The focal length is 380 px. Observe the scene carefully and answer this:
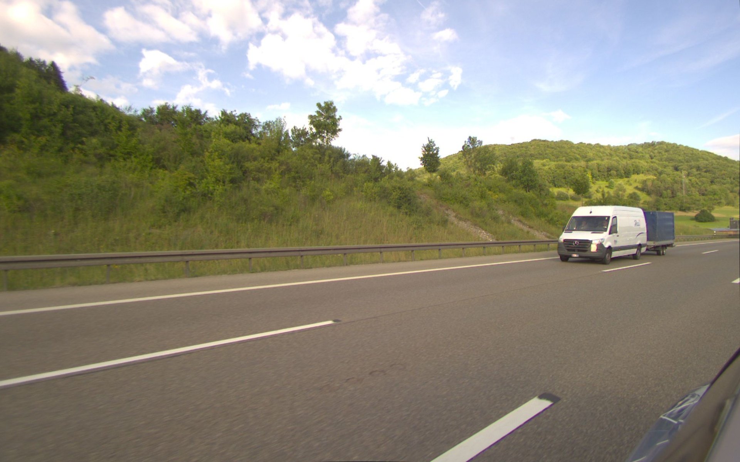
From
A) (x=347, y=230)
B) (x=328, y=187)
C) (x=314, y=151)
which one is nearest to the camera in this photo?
(x=347, y=230)

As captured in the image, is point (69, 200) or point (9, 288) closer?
point (9, 288)

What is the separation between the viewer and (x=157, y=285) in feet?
30.3

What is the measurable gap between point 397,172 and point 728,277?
25456 mm

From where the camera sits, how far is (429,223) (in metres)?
27.9

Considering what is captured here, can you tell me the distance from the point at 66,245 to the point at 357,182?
2125 centimetres

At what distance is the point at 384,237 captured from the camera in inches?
916

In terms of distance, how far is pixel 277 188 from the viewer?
77.8ft

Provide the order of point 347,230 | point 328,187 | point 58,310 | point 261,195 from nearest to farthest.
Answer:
point 58,310 → point 261,195 → point 347,230 → point 328,187

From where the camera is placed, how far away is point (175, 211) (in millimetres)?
16830

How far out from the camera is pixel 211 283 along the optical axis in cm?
978

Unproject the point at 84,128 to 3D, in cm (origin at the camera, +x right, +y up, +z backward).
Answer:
(-1521, 512, -2071)

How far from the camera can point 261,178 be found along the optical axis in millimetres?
24993

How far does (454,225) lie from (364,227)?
8.96m

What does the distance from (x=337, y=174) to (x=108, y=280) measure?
74.9 feet

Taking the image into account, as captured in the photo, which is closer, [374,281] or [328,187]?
[374,281]

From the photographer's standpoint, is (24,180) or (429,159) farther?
(429,159)

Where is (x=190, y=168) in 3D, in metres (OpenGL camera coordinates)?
(-9.28, 2.97, -20.39)

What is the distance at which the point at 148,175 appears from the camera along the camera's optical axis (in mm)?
20884

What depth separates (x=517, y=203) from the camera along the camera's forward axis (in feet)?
140

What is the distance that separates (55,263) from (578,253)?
18505 millimetres

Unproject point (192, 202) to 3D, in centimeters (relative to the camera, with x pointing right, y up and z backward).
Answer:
(-828, 111, -1829)

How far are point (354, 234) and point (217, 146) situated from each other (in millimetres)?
9835
